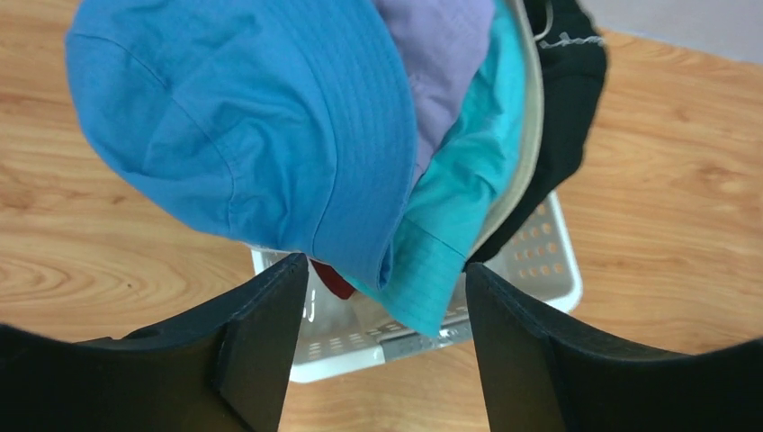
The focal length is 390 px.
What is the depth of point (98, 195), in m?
0.304
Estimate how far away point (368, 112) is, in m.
0.220
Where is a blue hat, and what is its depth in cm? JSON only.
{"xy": [242, 94], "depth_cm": 22.9}
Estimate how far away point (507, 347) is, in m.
0.097
